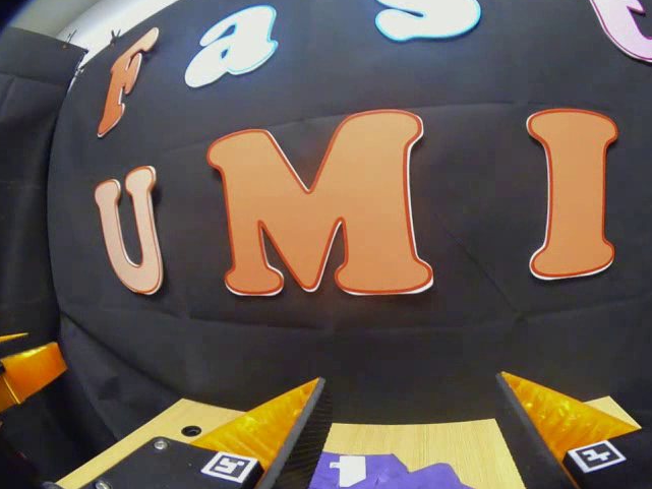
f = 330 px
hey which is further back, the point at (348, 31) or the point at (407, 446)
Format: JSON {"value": "point at (407, 446)"}
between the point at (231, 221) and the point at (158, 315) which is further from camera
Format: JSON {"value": "point at (158, 315)"}
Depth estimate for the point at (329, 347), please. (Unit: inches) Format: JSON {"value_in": 22.2}
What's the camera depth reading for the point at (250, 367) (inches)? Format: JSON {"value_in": 24.9}
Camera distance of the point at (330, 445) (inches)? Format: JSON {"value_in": 22.4}
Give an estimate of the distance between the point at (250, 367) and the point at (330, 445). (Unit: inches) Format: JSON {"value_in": 9.9}
